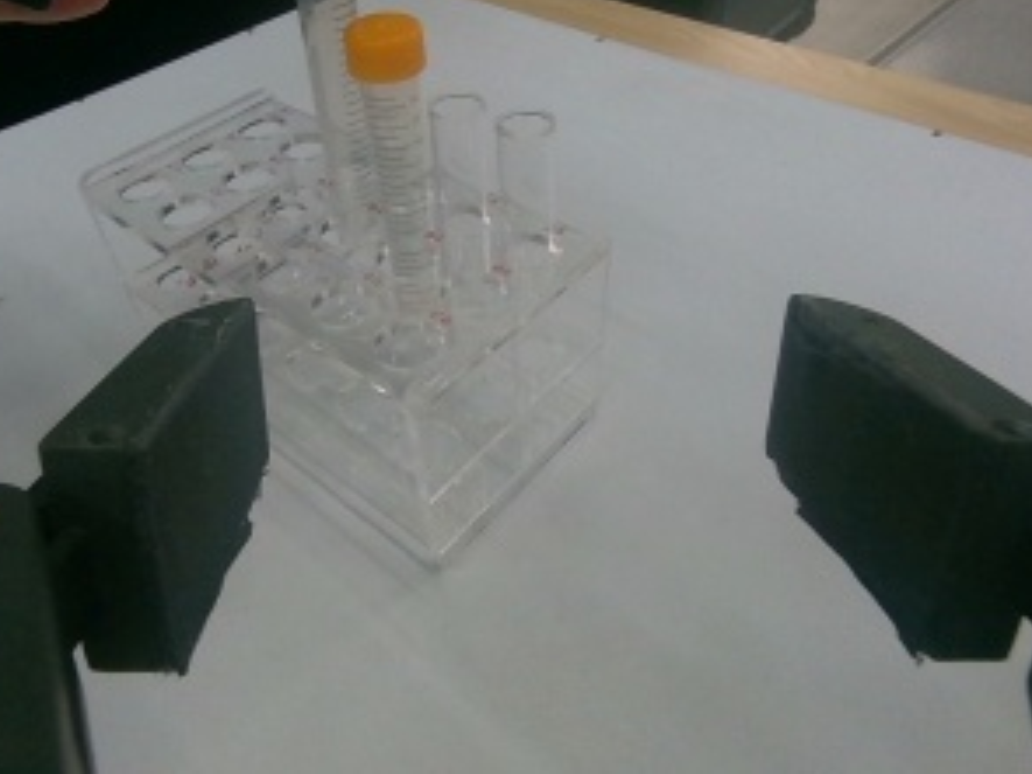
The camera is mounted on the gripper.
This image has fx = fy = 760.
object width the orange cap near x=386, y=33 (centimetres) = 1.9
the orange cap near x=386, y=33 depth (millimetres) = 195
